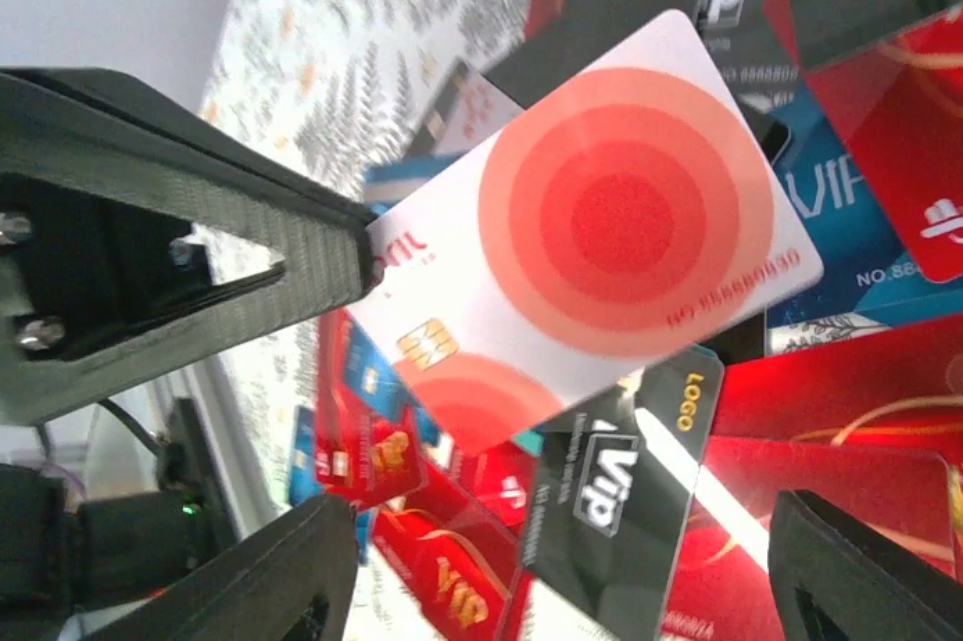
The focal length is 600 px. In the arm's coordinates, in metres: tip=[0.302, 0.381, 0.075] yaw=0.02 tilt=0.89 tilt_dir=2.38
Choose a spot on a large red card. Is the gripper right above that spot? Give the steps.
Large red card: at (885, 484)
Spot straight below the gripper: (752, 480)
Offset right in the picture ≈ 0.029 m
Offset up in the picture ≈ 0.001 m
Picture right, in the arm's axes = (cos(yaw), sin(yaw)) = (cos(0.02), sin(0.02)) = (1.000, 0.020)
Picture up, in the arm's axes = (-sin(yaw), cos(yaw)) = (-0.020, 1.000)
Move = offset right × picture right + offset up × picture up = 0.029 × (1.000, 0.020) + 0.001 × (-0.020, 1.000) = (0.029, 0.002) m
Goal = tip + move = (0.302, 0.381) + (0.029, 0.002) = (0.331, 0.383) m
Distance to move = √(0.029² + 0.002²) = 0.029 m
Lined up (within 0.02 m)? 0.029 ≥ 0.02, so no
